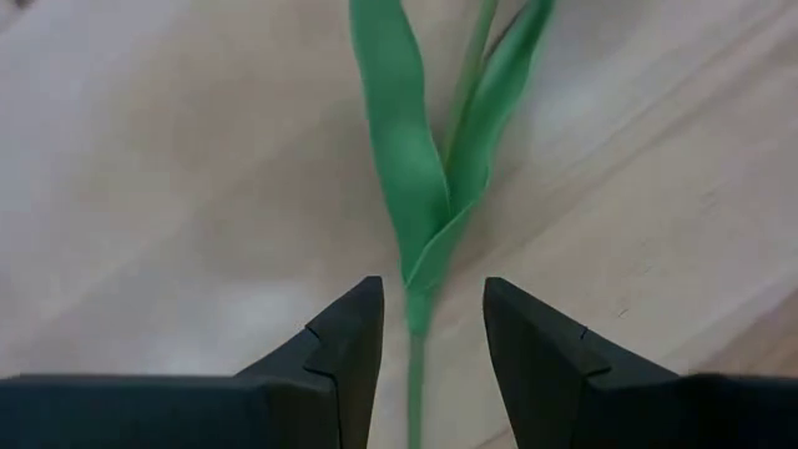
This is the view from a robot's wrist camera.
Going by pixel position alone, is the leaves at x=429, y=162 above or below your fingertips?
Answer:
above
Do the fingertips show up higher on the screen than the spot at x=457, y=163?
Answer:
no
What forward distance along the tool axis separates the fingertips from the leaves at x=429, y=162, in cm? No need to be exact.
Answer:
~2 centimeters
